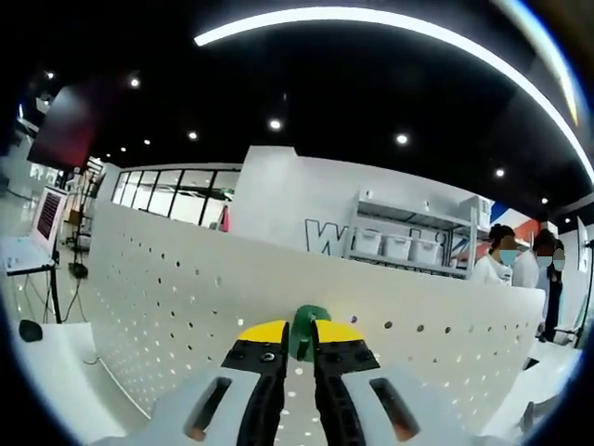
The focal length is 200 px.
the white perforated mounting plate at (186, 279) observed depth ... 0.15 meters
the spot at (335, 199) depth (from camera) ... 2.61 meters
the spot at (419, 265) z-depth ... 1.75 meters
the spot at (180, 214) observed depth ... 3.66 meters
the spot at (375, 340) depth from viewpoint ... 0.11 meters
